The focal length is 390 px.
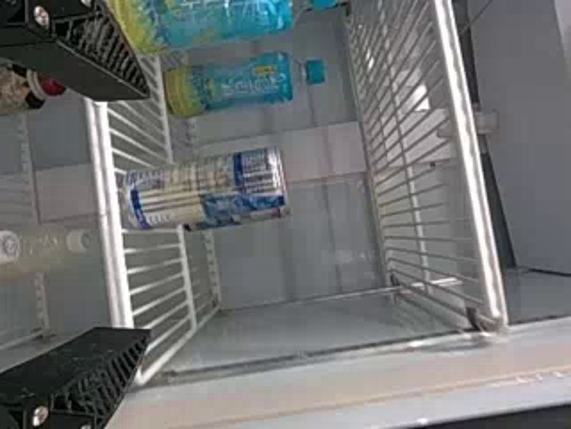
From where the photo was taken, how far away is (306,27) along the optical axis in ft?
2.162

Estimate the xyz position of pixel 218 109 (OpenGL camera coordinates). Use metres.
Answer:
(-0.088, 0.138, -0.512)

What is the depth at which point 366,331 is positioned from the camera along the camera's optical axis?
14.93 inches

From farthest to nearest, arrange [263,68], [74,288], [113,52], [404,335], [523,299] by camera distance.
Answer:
[74,288] > [263,68] > [523,299] > [404,335] > [113,52]

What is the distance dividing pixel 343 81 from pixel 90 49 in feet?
1.859

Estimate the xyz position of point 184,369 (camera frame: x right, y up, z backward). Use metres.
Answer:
(-0.088, -0.135, -0.339)

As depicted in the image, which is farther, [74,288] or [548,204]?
[74,288]

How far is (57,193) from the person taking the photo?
25.12 inches

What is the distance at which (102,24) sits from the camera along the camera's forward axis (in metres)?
0.145

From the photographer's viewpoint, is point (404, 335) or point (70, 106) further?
point (70, 106)

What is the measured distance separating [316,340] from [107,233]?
0.213 meters

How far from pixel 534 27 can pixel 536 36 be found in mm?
13

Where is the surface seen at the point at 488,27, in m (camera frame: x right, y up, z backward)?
(0.304, 0.281, -0.573)

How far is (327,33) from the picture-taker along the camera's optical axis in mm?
658

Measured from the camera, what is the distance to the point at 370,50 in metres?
0.545

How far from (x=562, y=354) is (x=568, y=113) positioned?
0.323 m

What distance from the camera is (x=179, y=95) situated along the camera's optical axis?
0.489 metres

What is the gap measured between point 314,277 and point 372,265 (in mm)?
96

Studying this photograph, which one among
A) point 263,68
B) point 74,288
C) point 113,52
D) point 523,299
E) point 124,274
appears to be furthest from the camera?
point 74,288

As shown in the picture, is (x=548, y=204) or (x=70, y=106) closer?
(x=548, y=204)

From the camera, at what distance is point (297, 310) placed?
0.552 m

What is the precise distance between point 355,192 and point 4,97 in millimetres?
515

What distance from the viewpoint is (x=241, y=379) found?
302 mm
